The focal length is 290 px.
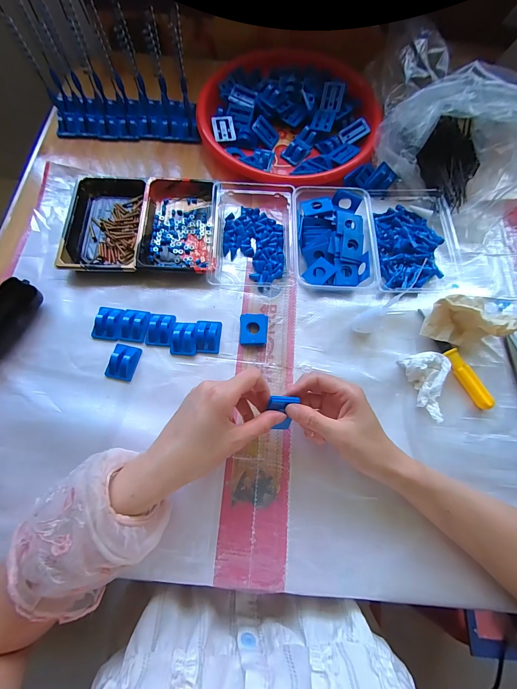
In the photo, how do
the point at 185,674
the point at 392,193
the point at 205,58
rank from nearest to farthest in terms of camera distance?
the point at 185,674 → the point at 392,193 → the point at 205,58

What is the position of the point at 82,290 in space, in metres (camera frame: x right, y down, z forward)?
(-0.246, -0.076, 0.405)

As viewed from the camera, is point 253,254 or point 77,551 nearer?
point 77,551

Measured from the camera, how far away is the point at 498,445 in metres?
0.35

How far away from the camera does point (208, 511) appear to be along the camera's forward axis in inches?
12.73

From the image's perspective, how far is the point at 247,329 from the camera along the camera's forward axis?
1.251 feet

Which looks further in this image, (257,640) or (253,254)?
(253,254)

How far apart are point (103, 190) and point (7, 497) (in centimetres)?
43.9

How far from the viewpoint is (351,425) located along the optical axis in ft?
0.95

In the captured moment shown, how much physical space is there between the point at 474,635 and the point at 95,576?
69.6 centimetres

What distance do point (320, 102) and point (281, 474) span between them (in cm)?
60.0

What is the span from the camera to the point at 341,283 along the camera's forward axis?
1.332 ft

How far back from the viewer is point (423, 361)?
0.36 metres

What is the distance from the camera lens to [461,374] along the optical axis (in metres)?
0.37

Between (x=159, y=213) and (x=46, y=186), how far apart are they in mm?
186

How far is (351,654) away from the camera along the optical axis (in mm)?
265

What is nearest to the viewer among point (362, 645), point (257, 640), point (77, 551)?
point (77, 551)

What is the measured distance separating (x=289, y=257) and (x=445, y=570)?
0.41 m

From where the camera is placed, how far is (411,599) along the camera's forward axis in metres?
0.30

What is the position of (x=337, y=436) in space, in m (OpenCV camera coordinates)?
(0.078, 0.091, 0.286)

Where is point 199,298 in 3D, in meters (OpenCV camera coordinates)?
(-0.082, -0.064, 0.405)

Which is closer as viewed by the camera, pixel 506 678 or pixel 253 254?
pixel 253 254

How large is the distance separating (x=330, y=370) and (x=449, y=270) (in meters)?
0.24
